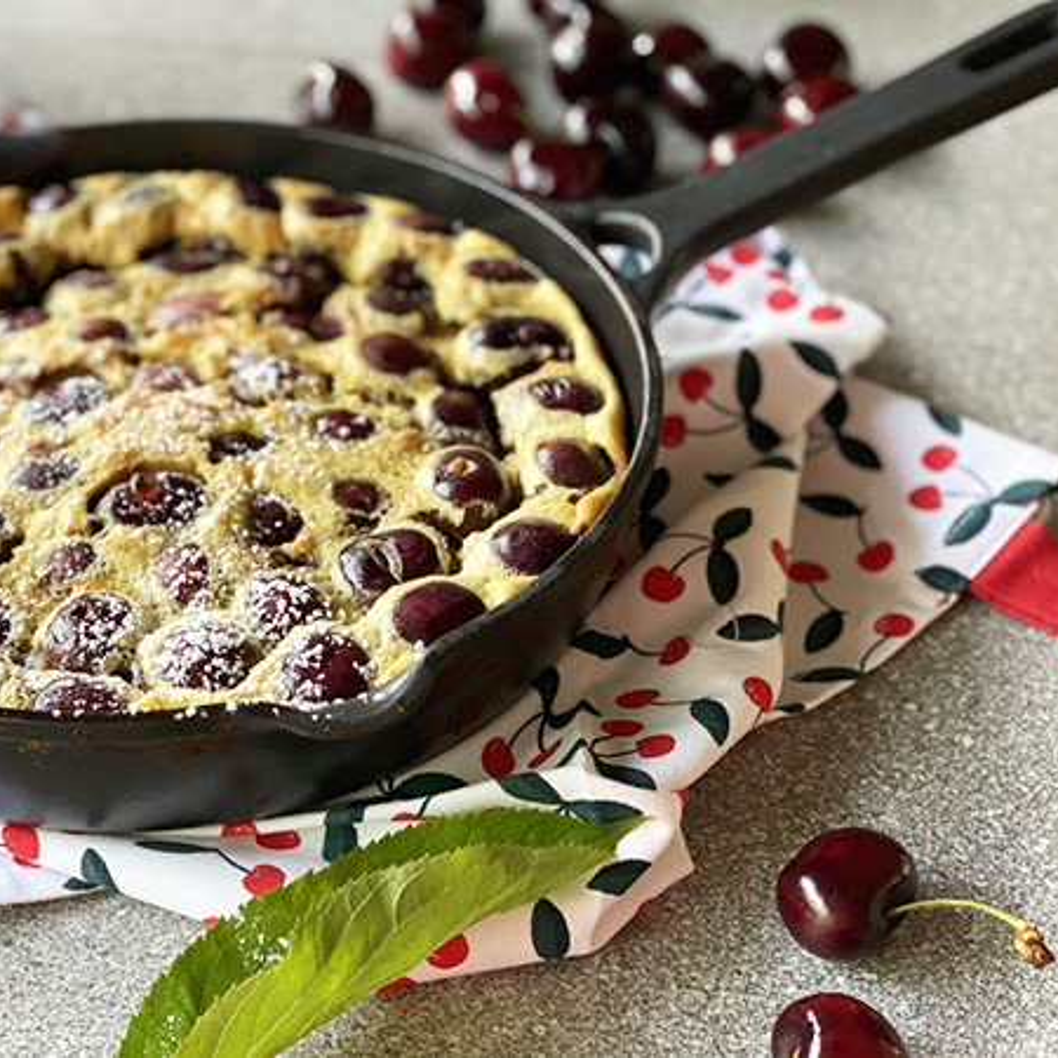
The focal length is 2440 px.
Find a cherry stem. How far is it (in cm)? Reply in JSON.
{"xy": [1016, 925], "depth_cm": 54.1}
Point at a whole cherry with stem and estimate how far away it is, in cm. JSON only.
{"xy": [868, 896], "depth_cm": 53.8}
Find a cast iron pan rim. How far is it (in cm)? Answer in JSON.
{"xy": [215, 713], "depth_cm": 51.3}
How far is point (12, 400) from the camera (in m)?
0.635
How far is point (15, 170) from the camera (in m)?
0.716
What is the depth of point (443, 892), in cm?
51.6
